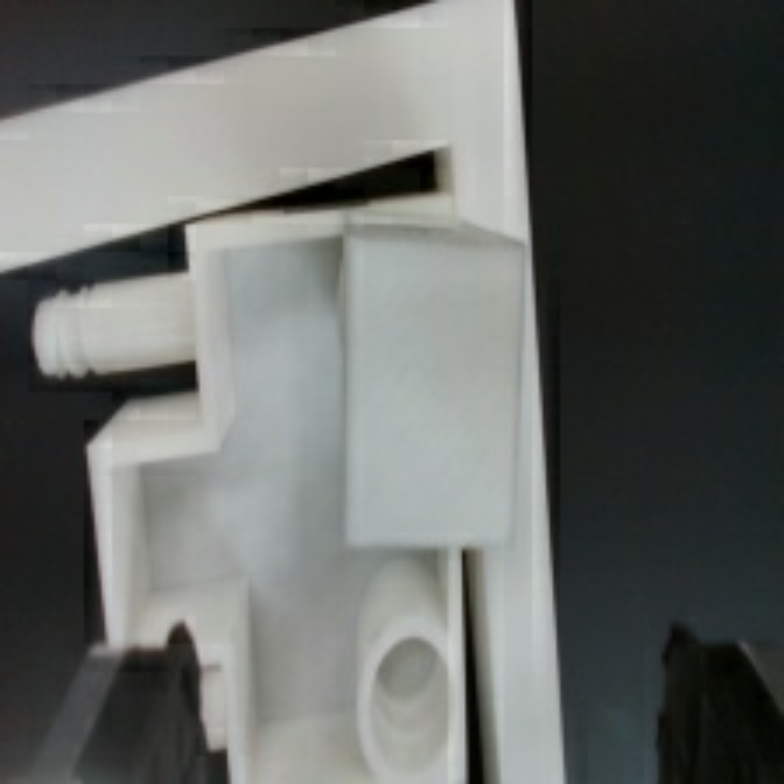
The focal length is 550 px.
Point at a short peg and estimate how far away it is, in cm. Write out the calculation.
Pixel: (78, 337)
Opposite edges: (32, 339), (195, 315)
Size in pixels = sqrt((195 - 32)**2 + (339 - 315)**2) = 165 px
True size ~ 4.6 cm
Distance = focal length * true size / size in pixels = 550 * 4.6 / 165 = 15.3 cm
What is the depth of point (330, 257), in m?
0.176
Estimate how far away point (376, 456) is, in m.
0.094
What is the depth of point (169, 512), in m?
0.181
